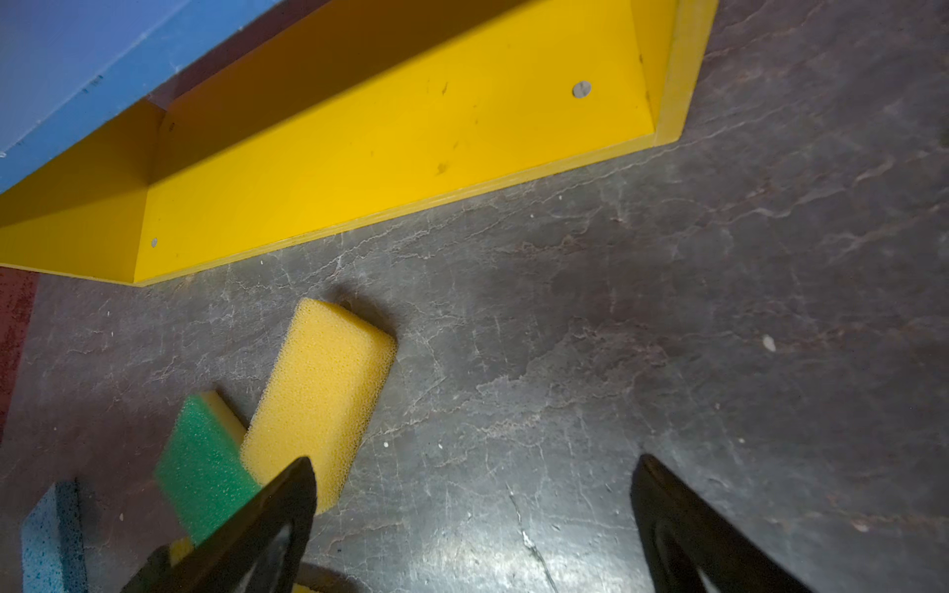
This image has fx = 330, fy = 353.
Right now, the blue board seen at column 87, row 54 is 19.4 cm from the gripper tips.
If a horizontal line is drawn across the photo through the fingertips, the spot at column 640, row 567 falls below it.
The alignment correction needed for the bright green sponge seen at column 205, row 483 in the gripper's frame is 19.0 cm left and 13.5 cm down.
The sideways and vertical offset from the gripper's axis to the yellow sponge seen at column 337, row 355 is 8.1 cm left and 3.6 cm down.
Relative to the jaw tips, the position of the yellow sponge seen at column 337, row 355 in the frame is higher.
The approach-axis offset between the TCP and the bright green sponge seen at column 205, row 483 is 9.2 cm.
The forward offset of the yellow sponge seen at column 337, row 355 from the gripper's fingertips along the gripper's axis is 10.2 cm.
